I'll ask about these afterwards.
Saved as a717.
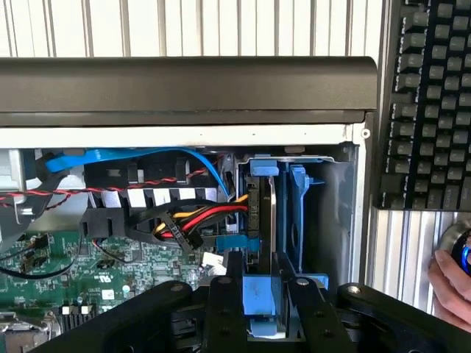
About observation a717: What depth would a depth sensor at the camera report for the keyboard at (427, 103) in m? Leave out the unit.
0.294
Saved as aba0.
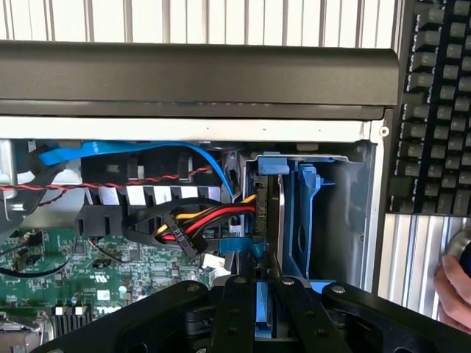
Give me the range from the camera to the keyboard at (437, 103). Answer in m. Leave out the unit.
0.282
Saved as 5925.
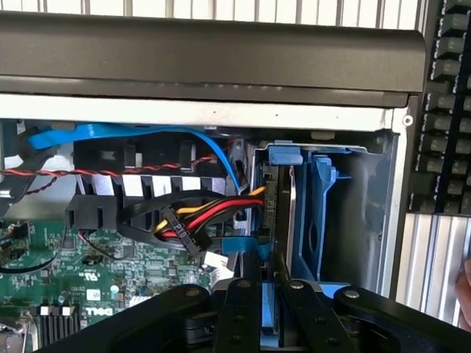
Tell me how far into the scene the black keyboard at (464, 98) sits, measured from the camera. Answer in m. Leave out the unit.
0.276
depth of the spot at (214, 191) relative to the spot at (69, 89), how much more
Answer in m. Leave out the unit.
0.062
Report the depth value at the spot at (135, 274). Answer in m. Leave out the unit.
0.317
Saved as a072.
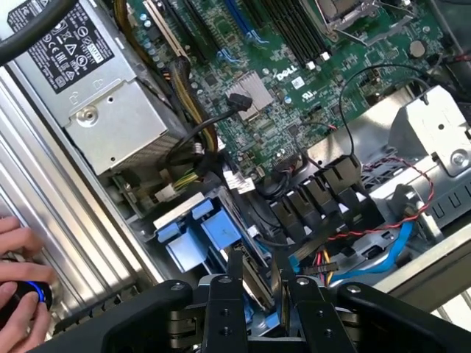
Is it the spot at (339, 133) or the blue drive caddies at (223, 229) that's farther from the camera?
spot at (339, 133)
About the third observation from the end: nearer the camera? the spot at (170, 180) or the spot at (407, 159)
spot at (170, 180)
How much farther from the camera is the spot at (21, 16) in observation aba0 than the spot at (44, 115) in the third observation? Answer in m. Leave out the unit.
0.150
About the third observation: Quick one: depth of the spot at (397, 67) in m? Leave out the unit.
0.142
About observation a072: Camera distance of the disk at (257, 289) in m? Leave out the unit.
0.234
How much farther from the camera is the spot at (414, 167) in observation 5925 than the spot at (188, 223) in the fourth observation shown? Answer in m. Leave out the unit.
0.058
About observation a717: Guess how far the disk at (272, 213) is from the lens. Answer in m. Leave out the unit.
0.184
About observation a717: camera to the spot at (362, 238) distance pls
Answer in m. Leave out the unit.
0.170
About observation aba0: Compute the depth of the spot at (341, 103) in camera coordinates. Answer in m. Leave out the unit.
0.143
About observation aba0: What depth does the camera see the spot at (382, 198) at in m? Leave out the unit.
0.154
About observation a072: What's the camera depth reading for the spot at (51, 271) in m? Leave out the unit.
0.358
